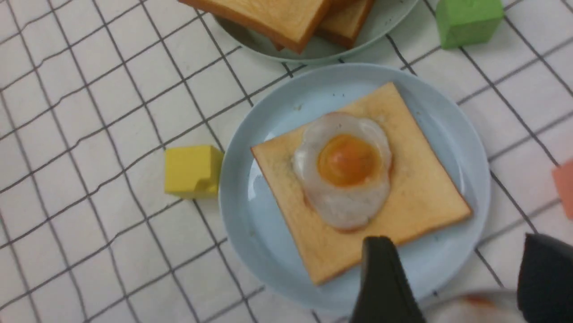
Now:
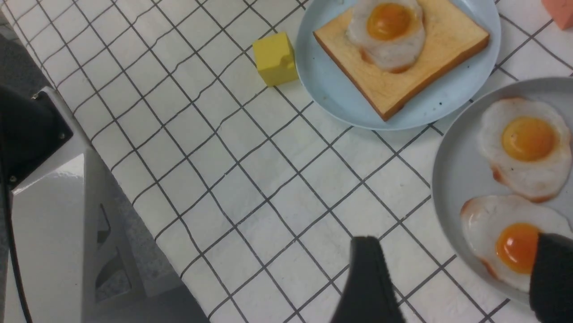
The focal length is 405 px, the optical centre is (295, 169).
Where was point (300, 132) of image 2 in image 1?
[212, 271]
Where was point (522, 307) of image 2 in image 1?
out of view
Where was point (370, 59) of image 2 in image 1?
[313, 207]
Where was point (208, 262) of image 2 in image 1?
out of view
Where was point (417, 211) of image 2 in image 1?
out of view
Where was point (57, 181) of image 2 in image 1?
out of view
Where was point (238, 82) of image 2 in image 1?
[149, 183]
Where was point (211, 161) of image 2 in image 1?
[95, 286]
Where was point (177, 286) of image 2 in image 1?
out of view
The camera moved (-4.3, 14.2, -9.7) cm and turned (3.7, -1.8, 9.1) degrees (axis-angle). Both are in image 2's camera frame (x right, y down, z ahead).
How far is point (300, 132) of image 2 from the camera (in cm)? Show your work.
Same point in image 1: (212, 271)
Lens distortion: small
With the camera's turn undone = (212, 271) rotated by (-3.7, 1.8, -9.1) degrees = (243, 310)
Parallax in y = 310 - 132 = 178 px
Pixels from centre = 310 - 169 = 141 px
Depth = (focal length · move down - pixels from centre · move ahead) / parallax = (405 · 14.2 - 141 · (-9.7)) / 178 = (5751 - (-1367.7)) / 178 = 7118.7 / 178 = 40.0 cm
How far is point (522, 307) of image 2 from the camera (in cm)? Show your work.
Same point in image 1: out of view, so can't triangulate
Depth ≈ 30.6 cm
